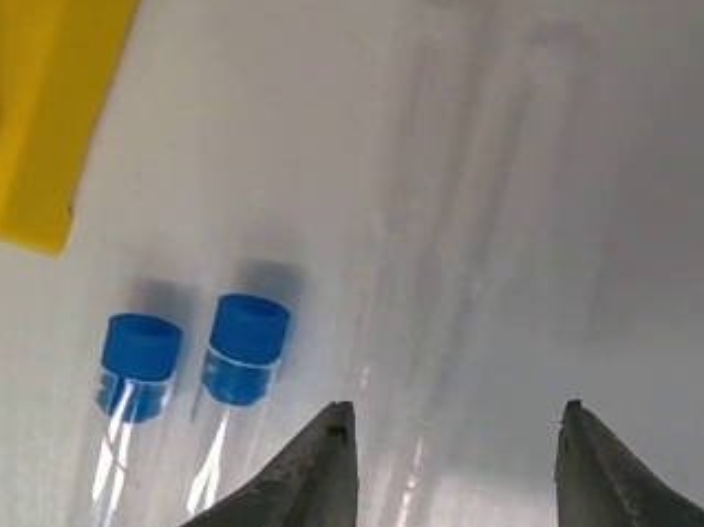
Edge to edge, the blue cap at (254, 318) spans 12 mm.
The estimated length of the blue cap at (254, 318) is 19 mm.
In the real scene, the blue-capped vial at (111, 506) and the blue cap at (254, 318) are separated by 52 mm, point to point.
